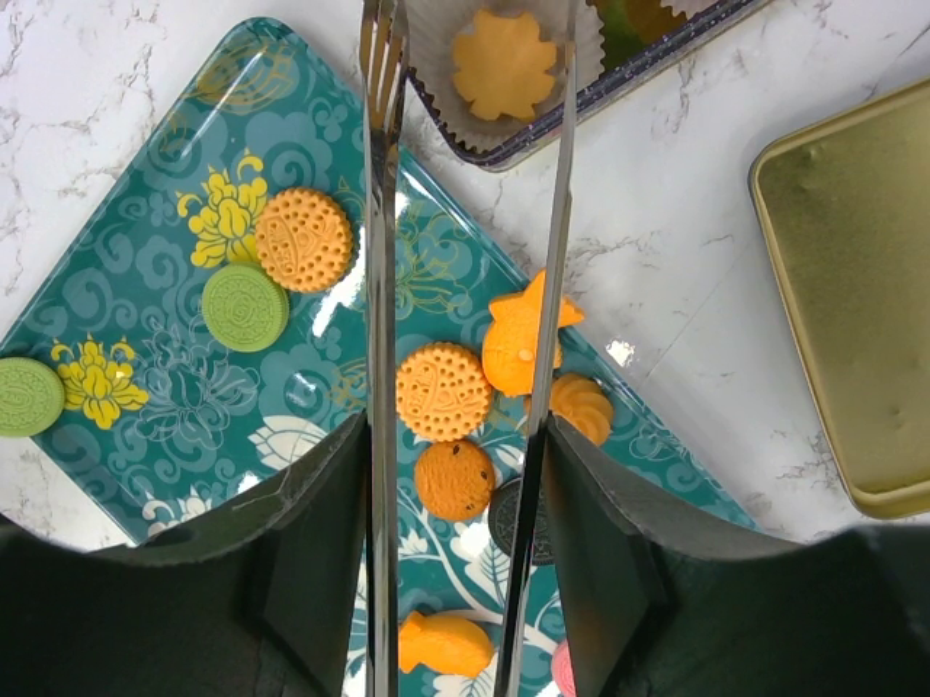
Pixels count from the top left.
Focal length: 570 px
**Question:** Suppose the picture is drawn on a screen starting at its top row. Which shows up first, the green disc at (31,385) or the black disc at (502,514)?
**Answer:** the green disc

**Question:** Turn this photo 90° to the right: does the ridged orange round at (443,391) end up above or below the green disc at (31,385)?
**Answer:** below

**Question:** To push the green disc at (31,385) closer to the black disc at (502,514), which way in the camera image should the gripper shove it, left or right?
**Answer:** right

**Question:** A caption banner slides in from one edge of the photo. From which edge, bottom or top, must it come to cover the green disc at (31,385) before the black disc at (502,514)?
**Answer:** top

